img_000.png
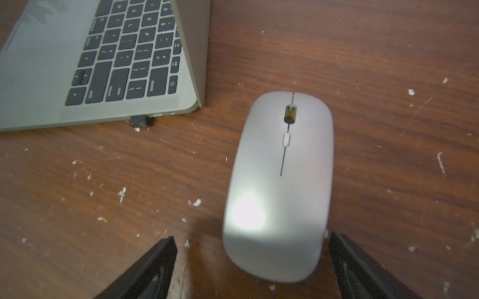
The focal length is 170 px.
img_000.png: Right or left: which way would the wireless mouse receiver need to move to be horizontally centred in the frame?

Right

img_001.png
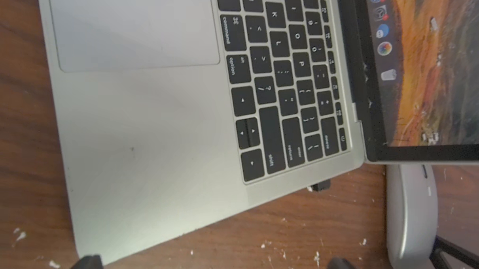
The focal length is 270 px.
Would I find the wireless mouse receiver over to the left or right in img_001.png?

Right

